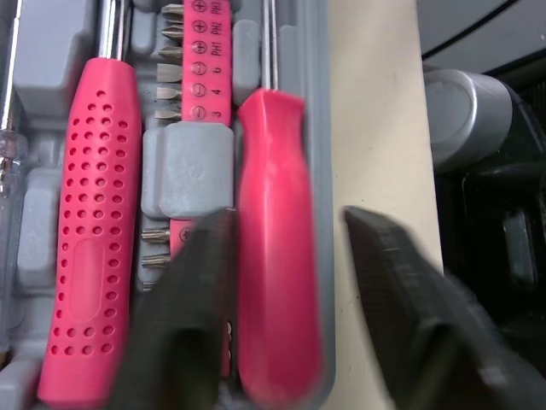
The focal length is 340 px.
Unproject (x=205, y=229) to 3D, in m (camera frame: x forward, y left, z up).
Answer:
(0.075, 0.015, -0.005)

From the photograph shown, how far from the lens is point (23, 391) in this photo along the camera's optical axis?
82mm

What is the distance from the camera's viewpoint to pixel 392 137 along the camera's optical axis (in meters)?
0.146

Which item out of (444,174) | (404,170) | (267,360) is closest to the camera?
(267,360)

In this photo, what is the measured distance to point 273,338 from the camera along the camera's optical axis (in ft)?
0.266

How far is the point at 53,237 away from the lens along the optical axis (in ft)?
0.316

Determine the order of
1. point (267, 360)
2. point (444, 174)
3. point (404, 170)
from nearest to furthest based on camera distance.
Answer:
point (267, 360), point (404, 170), point (444, 174)

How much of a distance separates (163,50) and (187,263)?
0.261 ft

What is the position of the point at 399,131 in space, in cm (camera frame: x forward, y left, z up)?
(14.7, -5.5, 3.2)

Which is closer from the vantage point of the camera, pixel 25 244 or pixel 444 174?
pixel 25 244

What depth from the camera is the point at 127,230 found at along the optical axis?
0.098m

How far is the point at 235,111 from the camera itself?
113 millimetres

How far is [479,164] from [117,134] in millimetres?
295

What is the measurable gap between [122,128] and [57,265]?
0.144ft

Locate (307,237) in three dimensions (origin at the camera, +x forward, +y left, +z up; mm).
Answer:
(92, -9, -9)

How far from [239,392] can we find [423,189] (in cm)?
10.8

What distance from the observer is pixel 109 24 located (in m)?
0.106

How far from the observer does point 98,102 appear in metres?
0.098

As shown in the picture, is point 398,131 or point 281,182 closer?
point 281,182

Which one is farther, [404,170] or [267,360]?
[404,170]

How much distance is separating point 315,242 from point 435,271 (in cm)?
3.6

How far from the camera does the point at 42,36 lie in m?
0.099
